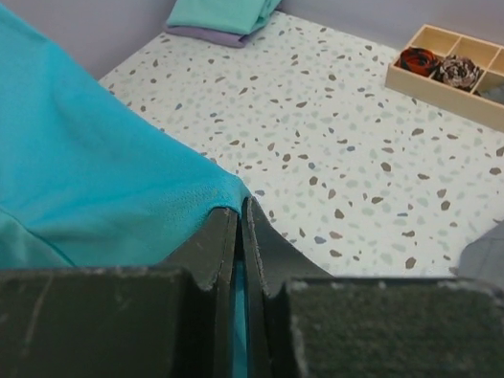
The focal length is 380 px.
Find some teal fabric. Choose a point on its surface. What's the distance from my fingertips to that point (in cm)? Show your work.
Where the fingertips would meet: at (239, 199), depth ≈ 14.9 cm
Teal fabric: at (234, 4), depth ≈ 95.0 cm
Forward = object depth - fingertip depth = 95.0 - 14.9 = 80.1 cm
Right of the fingertips ≈ -2.2 cm
Down from the fingertips ≈ -39.7 cm
Total distance = sqrt(forward^2 + right^2 + down^2) = sqrt(80.1^2 + (-2.2)^2 + (-39.7)^2) = 89.4 cm
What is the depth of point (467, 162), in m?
0.641
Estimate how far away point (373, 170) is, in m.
0.662
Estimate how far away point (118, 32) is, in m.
0.967
